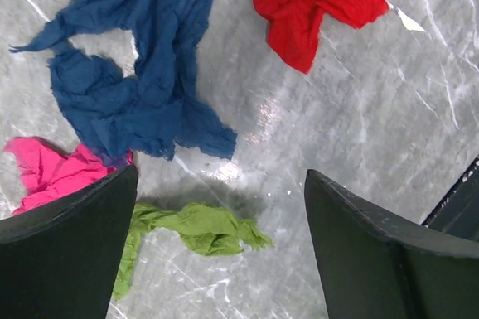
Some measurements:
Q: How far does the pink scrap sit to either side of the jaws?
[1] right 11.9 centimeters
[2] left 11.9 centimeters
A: [2]
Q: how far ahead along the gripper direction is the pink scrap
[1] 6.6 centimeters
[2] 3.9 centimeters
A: [2]
